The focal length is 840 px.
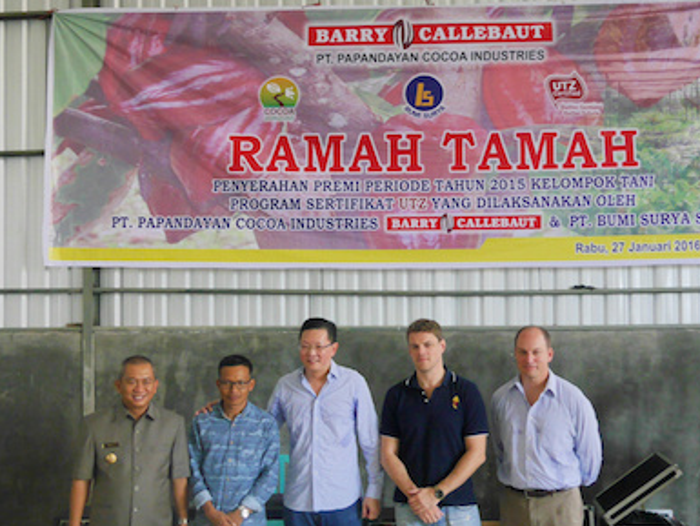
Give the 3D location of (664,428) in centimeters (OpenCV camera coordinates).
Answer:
(201, 106, 539)

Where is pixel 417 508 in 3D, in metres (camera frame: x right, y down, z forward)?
(0.27, 0.98, 3.35)

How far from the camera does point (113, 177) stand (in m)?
5.45

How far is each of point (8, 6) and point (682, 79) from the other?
14.8ft

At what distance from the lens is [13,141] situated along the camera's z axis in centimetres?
579

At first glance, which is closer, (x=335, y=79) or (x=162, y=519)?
(x=162, y=519)

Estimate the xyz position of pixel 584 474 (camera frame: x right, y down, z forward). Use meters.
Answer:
(0.99, 0.89, 3.55)

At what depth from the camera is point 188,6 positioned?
5.69 meters

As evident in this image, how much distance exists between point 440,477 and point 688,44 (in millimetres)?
3438

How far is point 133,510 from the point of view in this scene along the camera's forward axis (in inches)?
136

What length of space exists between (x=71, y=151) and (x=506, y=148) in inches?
110

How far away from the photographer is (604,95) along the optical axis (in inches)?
210

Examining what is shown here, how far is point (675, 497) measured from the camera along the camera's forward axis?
5380 mm

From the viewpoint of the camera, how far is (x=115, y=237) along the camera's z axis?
545 cm

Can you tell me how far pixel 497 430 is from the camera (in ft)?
12.2

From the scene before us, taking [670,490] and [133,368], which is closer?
[133,368]

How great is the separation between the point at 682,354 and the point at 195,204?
326 cm

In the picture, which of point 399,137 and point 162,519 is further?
point 399,137

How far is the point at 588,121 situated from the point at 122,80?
2992mm

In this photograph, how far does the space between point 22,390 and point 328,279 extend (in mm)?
2190

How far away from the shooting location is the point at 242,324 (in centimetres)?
564
